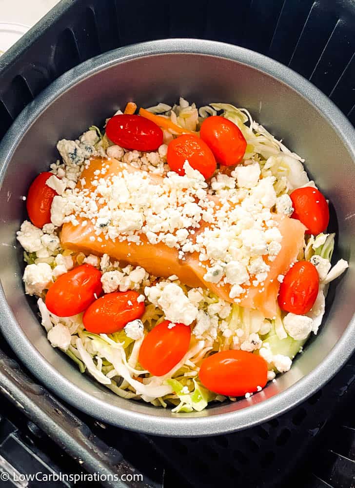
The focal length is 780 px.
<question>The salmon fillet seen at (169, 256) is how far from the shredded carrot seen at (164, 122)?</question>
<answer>Straight line: 0.075 m.</answer>
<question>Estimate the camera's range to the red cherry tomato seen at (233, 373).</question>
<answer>I'd say 0.362 m.</answer>
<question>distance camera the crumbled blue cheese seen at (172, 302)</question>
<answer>The crumbled blue cheese seen at (172, 302) sits about 0.362 m away.</answer>
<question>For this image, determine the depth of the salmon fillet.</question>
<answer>I'd estimate 0.367 m.</answer>
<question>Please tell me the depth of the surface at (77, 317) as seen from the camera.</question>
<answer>0.379 m from the camera.</answer>
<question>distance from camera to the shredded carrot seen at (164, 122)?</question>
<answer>Roughly 0.399 m.</answer>
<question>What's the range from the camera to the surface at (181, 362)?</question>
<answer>It's roughly 0.372 m from the lens.</answer>
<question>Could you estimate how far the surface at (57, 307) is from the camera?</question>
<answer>I'd estimate 0.367 m.</answer>
